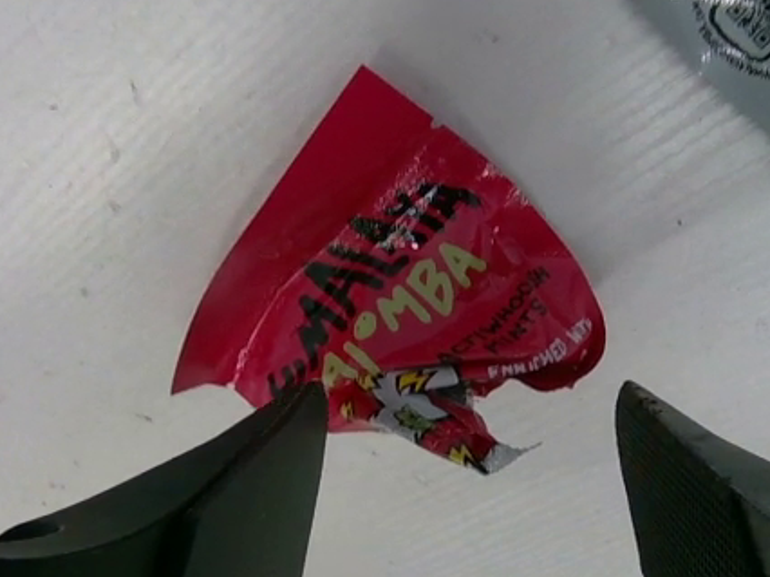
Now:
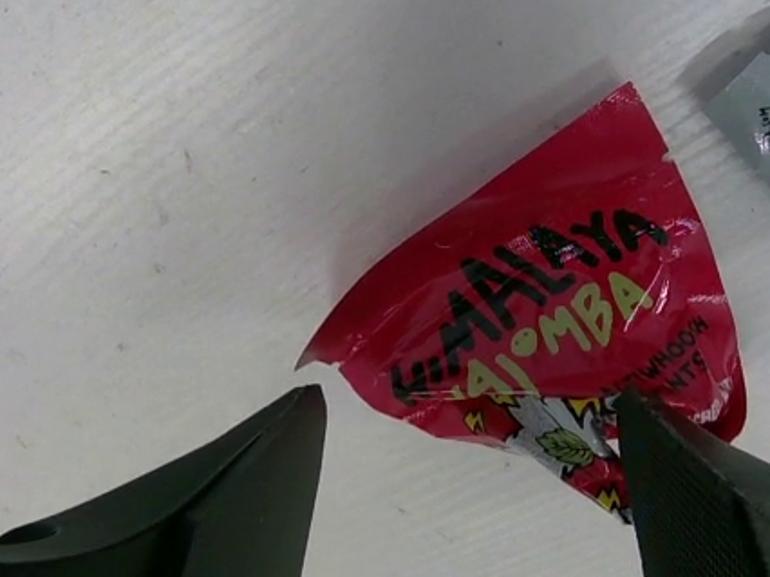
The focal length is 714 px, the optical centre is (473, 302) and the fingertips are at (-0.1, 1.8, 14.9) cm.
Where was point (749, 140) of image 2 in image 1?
[687, 39]
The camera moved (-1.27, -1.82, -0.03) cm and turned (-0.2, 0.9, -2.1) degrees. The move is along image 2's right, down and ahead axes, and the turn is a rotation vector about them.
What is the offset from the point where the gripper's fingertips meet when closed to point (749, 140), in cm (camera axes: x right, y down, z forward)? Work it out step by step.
In image 1: (687, 39)
Lens distortion: small
Without the rotation = (687, 39) rotated by (0.2, -0.9, 2.1) degrees = (685, 45)
Disparity in y = 45 - 140 = -95 px
Pixels from centre = 45 - 302 = -257 px
Depth = (focal length * move down - pixels from centre * move ahead) / disparity = (714 * (-1.82) - (-257) * (-0.03)) / (-95) = (-1299.48 - 7.71) / (-95) = -1307.19 / (-95) = 13.8 cm
Right of the camera = (x - centre x) * depth / focal length = (749 - 473) * 13.8 / 714 = 5.3 cm
Down from the camera = (y - centre y) * depth / focal length = (140 - 302) * 13.8 / 714 = -3.1 cm
From the fingertips = (right, down, depth) - fingertips = (5.3, -3.1, 13.8) - (-0.1, 1.8, 14.9) = (5.4, -4.9, -1.1) cm
Between the fingers? no
